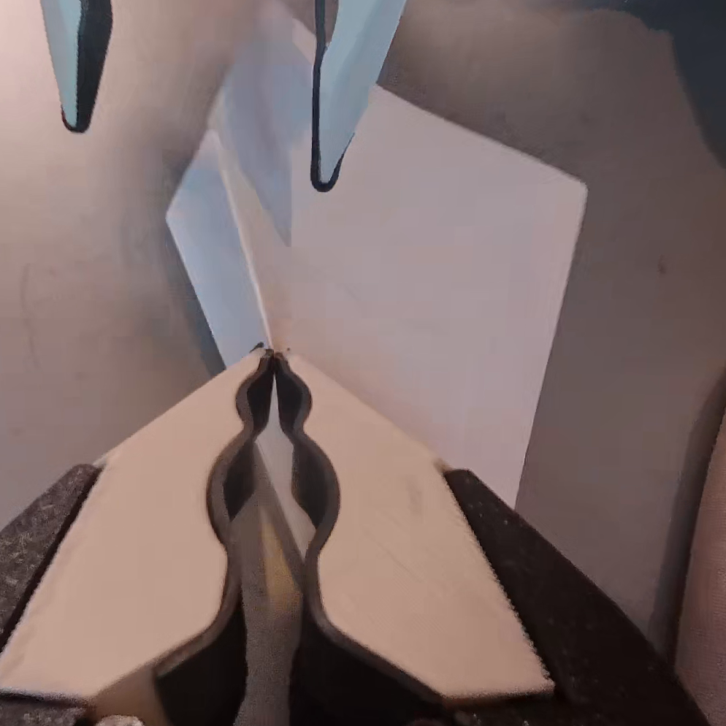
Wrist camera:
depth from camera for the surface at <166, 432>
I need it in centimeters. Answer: 10.0 centimeters from the camera.
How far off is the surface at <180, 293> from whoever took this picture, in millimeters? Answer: Close to 182 millimeters.
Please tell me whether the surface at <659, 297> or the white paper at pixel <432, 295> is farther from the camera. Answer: The surface at <659, 297>.
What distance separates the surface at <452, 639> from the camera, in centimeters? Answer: Close to 6.9 centimeters.
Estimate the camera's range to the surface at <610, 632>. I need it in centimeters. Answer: Roughly 7.3 centimeters from the viewpoint.
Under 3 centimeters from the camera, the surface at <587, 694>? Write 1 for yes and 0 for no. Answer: 0
